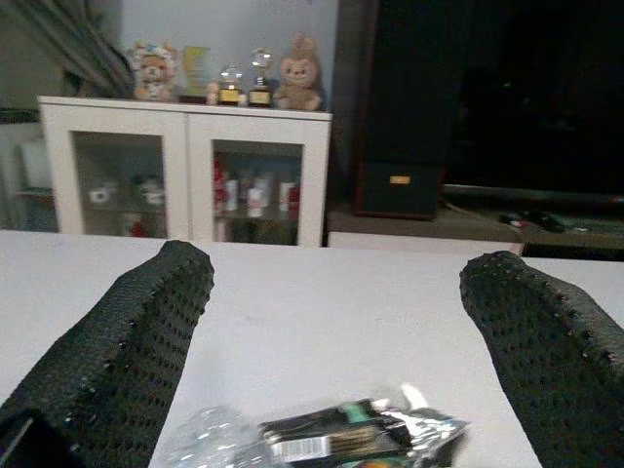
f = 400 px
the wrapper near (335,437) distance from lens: 21.8 centimetres
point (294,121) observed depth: 93.8 centimetres
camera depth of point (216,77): 114.2 centimetres
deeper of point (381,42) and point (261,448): point (381,42)
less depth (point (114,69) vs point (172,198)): point (172,198)
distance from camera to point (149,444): 7.2 centimetres
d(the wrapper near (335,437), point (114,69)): 124.4 centimetres
